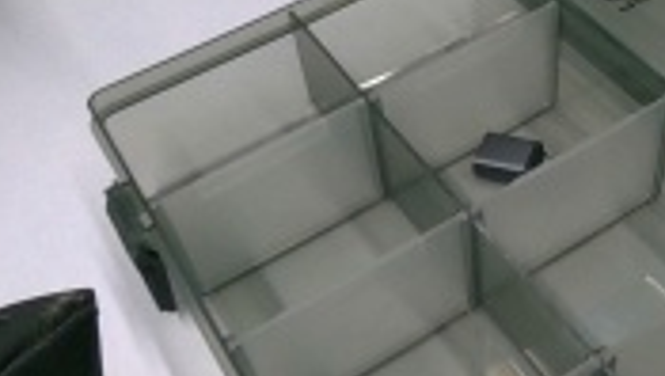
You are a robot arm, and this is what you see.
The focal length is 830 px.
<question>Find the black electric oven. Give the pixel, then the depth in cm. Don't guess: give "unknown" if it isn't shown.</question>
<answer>unknown</answer>
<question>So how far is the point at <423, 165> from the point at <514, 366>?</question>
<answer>6 centimeters.</answer>
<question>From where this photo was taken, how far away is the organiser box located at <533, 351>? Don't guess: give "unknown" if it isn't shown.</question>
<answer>20 centimeters.</answer>
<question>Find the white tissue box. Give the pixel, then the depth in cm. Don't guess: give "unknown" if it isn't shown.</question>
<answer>unknown</answer>
